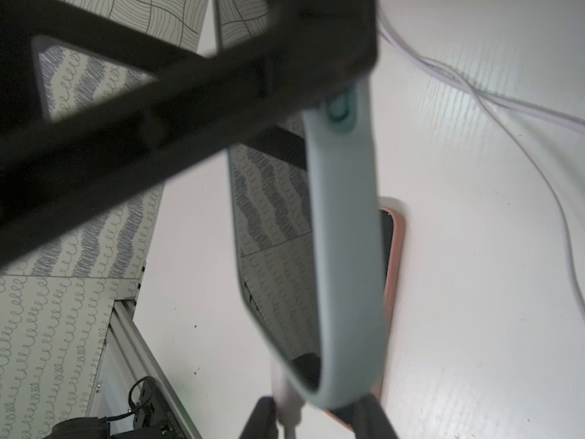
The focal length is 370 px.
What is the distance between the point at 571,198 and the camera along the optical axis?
19.0 cm

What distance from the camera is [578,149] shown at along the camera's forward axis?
190mm

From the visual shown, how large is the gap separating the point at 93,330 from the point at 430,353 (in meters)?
0.670

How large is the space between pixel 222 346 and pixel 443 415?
259mm

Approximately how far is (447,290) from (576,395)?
0.264 feet

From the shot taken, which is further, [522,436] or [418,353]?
[418,353]

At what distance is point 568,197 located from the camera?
0.624ft

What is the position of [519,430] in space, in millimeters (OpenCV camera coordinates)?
(123, 106, 195)

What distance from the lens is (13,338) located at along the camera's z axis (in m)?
0.648

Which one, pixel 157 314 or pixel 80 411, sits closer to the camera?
pixel 157 314

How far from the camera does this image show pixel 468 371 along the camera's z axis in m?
0.219

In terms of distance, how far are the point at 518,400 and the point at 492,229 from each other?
89 millimetres

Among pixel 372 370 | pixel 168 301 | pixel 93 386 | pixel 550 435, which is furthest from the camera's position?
pixel 93 386

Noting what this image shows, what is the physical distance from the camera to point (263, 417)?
0.280 ft

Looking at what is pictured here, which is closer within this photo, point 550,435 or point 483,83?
point 550,435

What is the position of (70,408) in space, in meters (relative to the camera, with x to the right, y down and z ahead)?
(-0.417, 0.331, 0.729)

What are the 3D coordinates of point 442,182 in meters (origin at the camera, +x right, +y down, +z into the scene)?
(0.104, -0.024, 0.247)

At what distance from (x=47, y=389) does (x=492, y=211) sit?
79.1 centimetres

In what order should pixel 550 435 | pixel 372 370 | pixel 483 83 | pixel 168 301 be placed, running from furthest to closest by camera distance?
1. pixel 168 301
2. pixel 483 83
3. pixel 550 435
4. pixel 372 370

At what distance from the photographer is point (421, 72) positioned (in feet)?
0.890

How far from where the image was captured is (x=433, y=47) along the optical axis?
26.6 cm

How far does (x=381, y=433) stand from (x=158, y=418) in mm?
493

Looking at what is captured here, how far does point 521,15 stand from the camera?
8.67 inches
